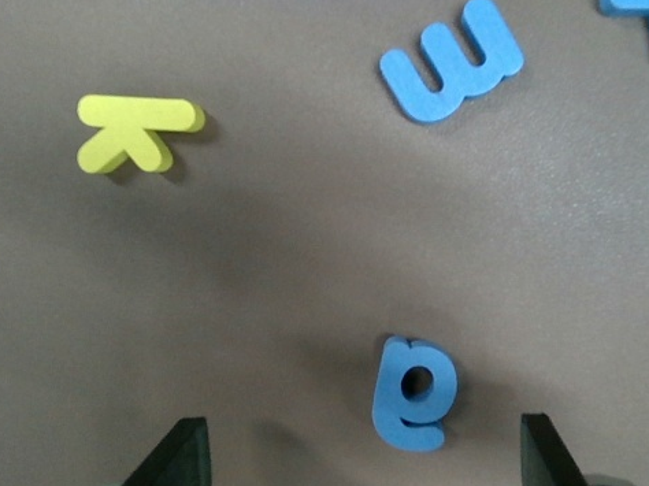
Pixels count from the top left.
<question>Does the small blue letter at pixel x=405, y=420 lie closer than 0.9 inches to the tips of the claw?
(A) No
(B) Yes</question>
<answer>(B)</answer>
